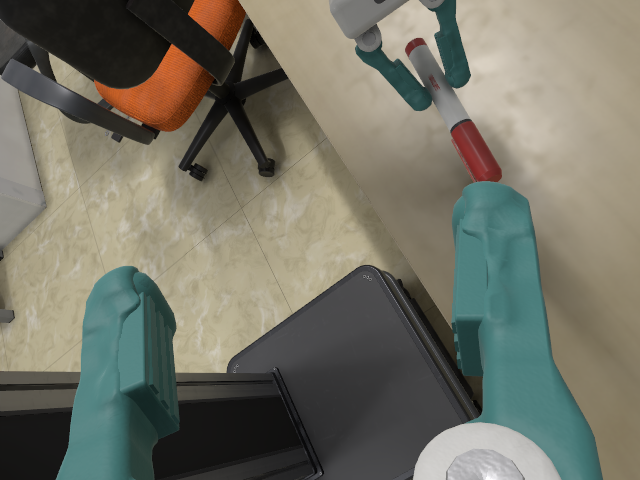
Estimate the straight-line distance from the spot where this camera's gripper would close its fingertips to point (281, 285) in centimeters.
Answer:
130.4

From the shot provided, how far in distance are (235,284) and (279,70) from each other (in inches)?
26.18

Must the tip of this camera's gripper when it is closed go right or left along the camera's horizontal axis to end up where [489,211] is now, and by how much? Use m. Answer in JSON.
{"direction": "right", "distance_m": 0.039}

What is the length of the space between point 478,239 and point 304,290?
1.287 meters

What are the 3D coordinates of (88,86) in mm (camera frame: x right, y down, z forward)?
(-1009, -669, 2129)

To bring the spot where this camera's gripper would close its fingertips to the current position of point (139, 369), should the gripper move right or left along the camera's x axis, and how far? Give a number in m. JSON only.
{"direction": "left", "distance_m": 0.031}

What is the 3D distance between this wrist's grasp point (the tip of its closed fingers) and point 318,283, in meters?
1.243

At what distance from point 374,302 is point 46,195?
1.700 metres

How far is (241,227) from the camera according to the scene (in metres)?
1.538

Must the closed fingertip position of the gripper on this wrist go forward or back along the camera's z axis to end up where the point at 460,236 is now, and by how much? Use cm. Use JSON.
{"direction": "back", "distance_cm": 2.2}

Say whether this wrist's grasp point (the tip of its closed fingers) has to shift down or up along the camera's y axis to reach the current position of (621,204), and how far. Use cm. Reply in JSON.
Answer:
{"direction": "up", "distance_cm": 3.2}

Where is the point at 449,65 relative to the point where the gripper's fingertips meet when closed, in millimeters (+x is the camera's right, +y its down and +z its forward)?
(97, -131, 230)

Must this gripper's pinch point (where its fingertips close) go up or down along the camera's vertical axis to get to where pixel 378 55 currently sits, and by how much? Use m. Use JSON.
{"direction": "up", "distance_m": 0.137}

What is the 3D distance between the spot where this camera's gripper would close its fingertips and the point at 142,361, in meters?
0.045

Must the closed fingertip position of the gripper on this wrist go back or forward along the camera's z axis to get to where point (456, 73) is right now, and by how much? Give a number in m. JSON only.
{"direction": "forward", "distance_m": 0.231}

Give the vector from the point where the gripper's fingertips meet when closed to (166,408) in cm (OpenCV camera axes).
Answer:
(-2.6, 2.8, -2.7)

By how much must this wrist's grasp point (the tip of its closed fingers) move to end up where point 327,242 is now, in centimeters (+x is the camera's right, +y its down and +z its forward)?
(2.5, 0.2, 125.5)

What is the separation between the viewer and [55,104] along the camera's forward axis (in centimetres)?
103.2

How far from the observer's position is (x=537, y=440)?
0.065 meters

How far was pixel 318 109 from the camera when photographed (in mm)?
529
